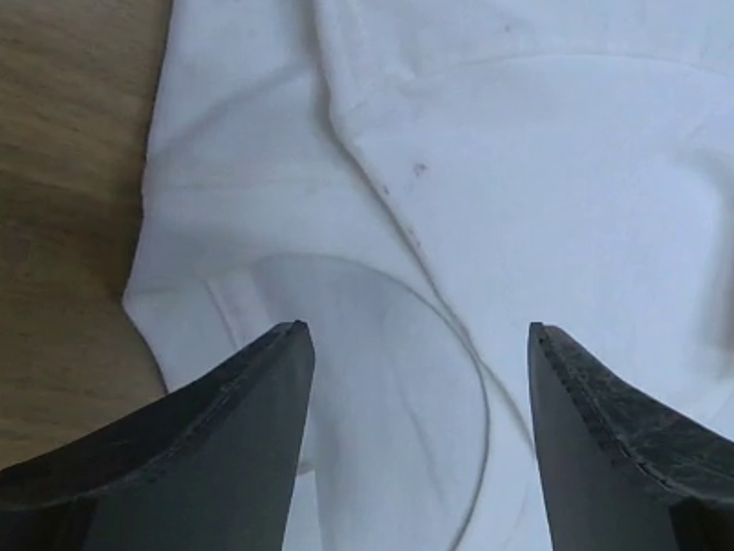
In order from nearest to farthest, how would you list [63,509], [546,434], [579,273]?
[63,509], [546,434], [579,273]

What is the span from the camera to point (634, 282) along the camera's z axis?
0.248 metres

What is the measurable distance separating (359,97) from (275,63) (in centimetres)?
2.4

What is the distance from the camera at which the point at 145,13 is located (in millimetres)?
163

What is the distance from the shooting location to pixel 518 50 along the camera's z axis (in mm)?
207

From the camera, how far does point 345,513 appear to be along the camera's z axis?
0.714 ft

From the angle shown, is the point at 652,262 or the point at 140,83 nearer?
the point at 140,83

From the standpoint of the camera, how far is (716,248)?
0.264 m

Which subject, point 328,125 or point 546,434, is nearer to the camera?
point 546,434

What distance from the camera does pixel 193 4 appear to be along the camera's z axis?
0.166m

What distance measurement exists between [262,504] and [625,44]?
0.603 feet

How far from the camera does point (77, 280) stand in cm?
17.1

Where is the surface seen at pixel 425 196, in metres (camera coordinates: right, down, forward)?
(0.017, -0.022, 0.204)

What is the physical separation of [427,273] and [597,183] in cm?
6.9

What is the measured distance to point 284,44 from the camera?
0.178 meters

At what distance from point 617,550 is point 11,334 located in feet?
0.460

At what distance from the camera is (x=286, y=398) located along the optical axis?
138 millimetres

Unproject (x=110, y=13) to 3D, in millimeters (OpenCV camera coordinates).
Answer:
(-55, -57, 160)

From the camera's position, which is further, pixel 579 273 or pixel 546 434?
pixel 579 273

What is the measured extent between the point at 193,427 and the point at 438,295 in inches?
5.09

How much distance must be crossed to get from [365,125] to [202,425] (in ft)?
0.381

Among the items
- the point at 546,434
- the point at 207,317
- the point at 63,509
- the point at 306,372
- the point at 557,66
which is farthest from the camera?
the point at 557,66

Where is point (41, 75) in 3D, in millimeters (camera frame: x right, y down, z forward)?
(-68, -42, 158)
